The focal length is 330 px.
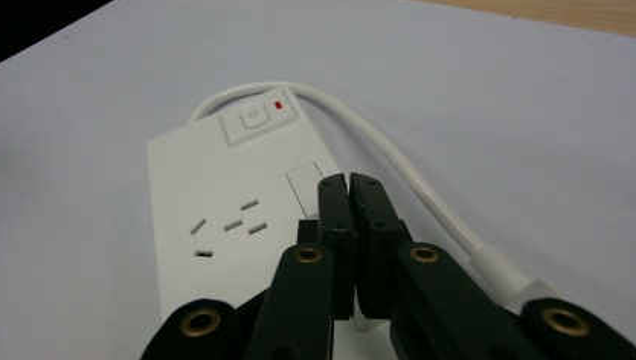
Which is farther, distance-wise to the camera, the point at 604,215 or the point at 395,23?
the point at 395,23

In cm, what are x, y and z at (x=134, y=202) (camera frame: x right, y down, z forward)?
(-10.4, 1.3, 18.7)

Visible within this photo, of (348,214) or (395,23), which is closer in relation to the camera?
(348,214)

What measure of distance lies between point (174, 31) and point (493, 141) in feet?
0.96

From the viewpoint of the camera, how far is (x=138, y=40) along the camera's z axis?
1.026 ft

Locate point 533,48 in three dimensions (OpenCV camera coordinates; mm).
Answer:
(135, -83, 206)

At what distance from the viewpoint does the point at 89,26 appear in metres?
0.36

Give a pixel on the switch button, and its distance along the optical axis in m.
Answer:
[255, 118], 0.169 m

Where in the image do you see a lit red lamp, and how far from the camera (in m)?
(278, 106), 0.174 m

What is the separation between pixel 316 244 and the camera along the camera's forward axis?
0.243 ft

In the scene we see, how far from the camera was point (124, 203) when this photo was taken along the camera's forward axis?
0.616 feet

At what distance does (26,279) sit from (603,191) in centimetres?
27.6

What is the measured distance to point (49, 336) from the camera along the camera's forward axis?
147 mm

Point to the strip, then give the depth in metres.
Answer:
(202, 180), 0.154 metres

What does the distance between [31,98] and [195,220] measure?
10.02 inches

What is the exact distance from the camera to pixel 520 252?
133mm

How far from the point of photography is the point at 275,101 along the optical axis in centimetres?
17.7

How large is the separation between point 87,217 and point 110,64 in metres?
0.17

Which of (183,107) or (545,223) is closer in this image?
(545,223)

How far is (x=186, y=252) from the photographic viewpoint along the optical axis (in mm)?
132
